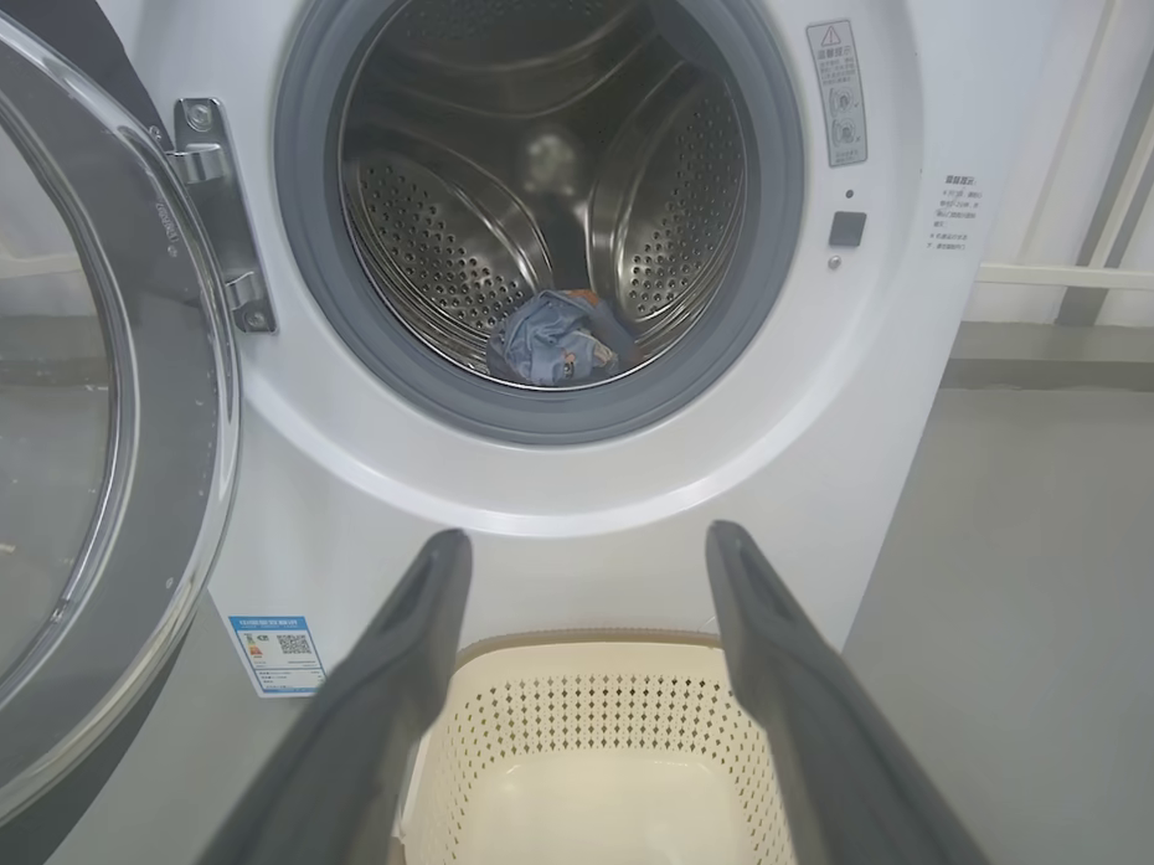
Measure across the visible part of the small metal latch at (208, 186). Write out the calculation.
Physical span ≈ 13.4 cm
Opposite edges: (187, 99), (244, 331)
Apparent span = √((244 − 187)² + (331 − 99)²) = 239 px
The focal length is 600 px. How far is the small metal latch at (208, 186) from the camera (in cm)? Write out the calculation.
Depth = focal length × physical span / apparent span = 600 × 13.4 / 239 = 33.6 cm
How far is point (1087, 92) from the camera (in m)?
1.10
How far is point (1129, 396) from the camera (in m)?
1.17
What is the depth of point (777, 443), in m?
0.46
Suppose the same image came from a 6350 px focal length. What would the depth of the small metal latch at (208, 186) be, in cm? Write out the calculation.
Depth = focal length × physical span / apparent span = 6350 × 13.4 / 239 = 356.0 cm
